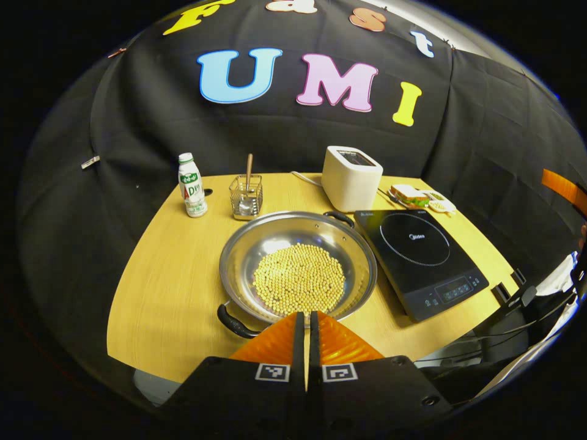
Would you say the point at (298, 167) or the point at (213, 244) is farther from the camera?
the point at (298, 167)
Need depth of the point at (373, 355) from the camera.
7.1 cm
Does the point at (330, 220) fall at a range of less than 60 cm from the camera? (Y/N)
Y
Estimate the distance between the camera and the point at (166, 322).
25.9 cm
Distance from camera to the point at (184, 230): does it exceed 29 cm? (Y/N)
Y
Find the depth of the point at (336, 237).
40.5 cm
